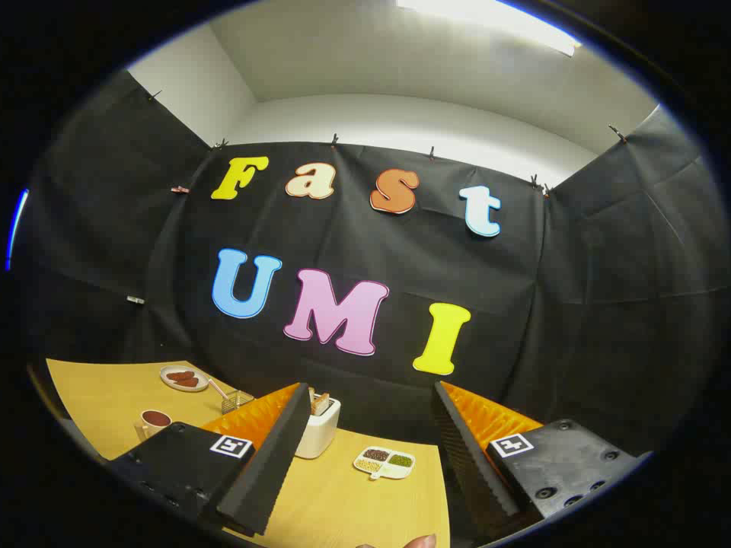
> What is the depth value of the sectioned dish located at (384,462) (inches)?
Roughly 19.8 in from the viewpoint.
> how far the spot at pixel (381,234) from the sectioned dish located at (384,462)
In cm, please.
~90.4 cm
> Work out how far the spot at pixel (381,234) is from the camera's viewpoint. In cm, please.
96.1 cm, roughly.
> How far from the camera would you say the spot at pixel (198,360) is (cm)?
90.3 cm from the camera.
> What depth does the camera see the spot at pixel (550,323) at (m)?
Maybe 0.756 m.
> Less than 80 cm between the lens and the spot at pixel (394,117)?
nope
